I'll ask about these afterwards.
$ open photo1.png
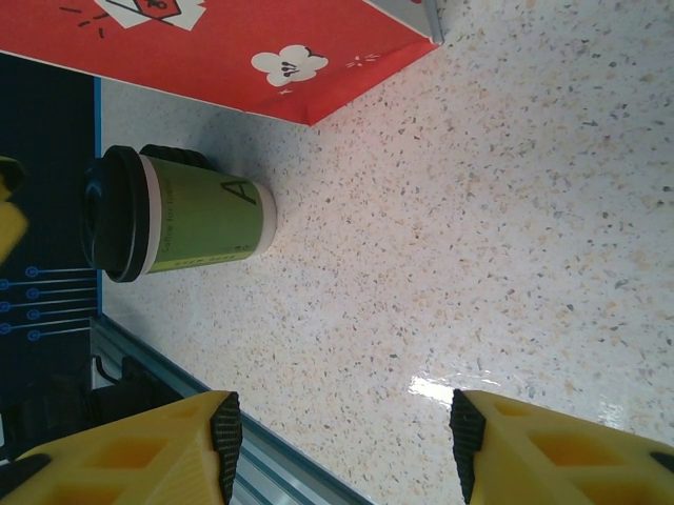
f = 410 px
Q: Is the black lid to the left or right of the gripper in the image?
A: left
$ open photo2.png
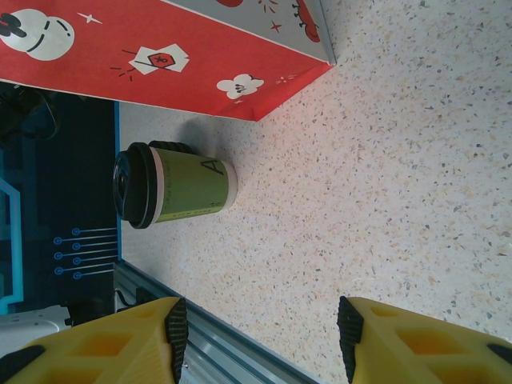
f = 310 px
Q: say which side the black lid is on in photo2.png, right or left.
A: left
